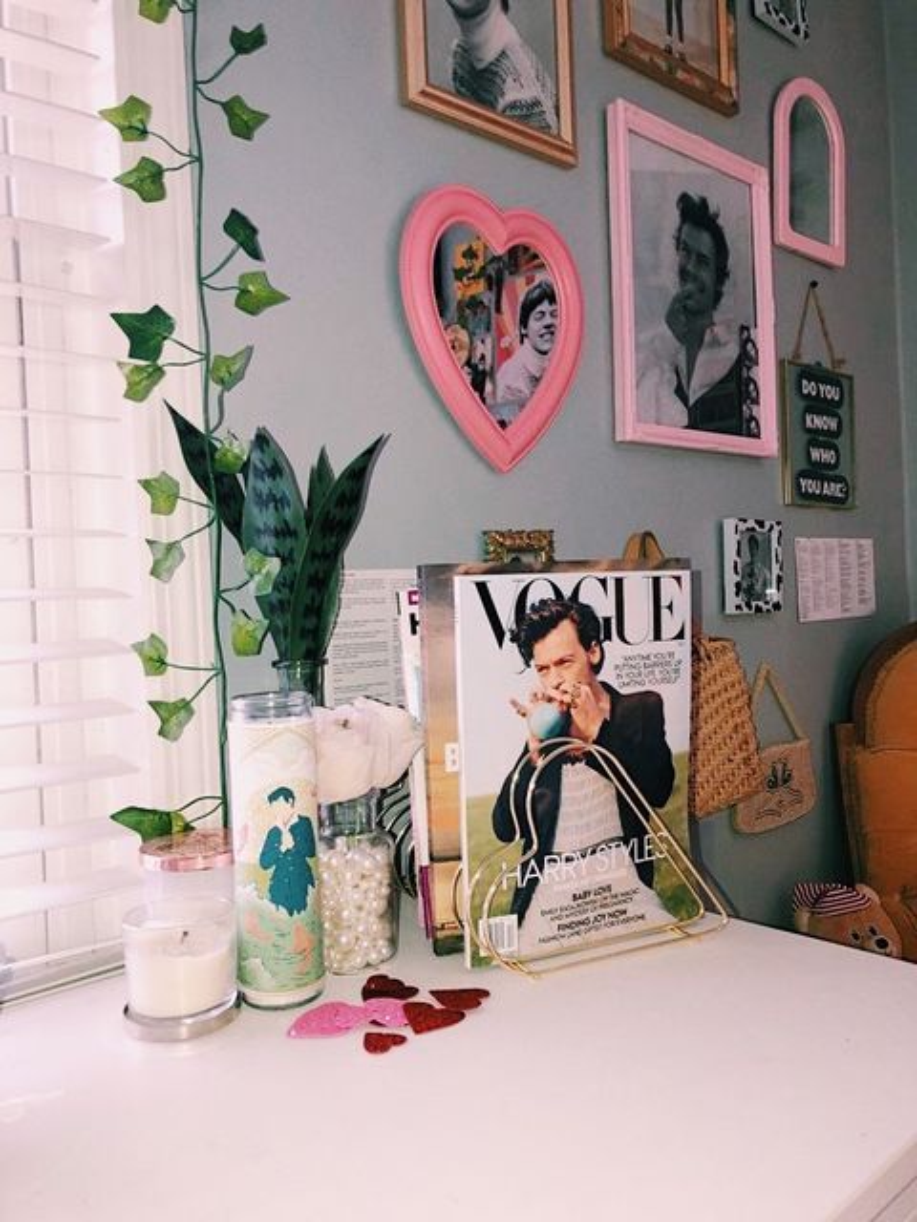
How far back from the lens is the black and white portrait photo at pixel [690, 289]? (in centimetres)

149

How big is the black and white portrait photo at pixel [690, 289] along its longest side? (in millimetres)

333

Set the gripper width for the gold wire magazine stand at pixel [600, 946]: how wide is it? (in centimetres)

17

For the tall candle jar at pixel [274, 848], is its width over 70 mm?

no

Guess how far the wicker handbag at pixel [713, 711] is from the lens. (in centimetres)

137

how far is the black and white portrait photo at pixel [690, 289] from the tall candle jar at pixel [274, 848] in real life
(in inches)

32

